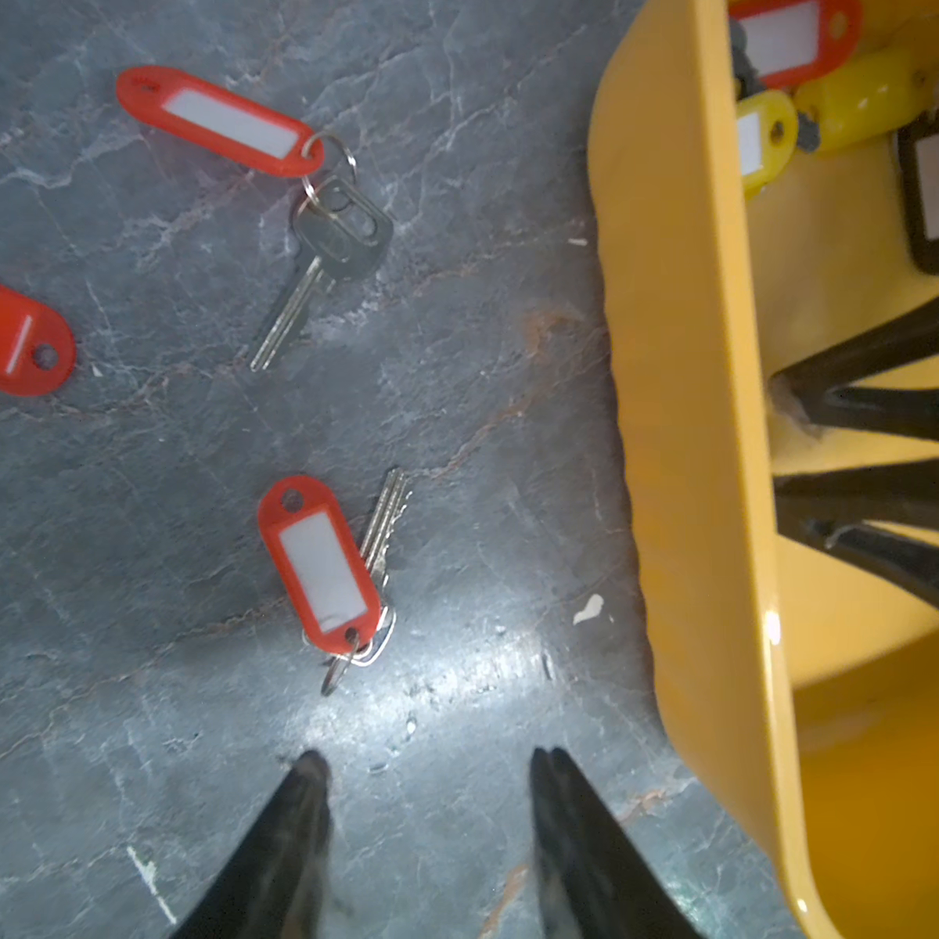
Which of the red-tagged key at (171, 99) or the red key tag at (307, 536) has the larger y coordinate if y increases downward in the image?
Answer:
the red key tag
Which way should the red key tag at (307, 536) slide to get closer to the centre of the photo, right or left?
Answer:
right
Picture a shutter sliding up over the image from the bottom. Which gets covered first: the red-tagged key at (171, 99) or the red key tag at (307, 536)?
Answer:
the red key tag
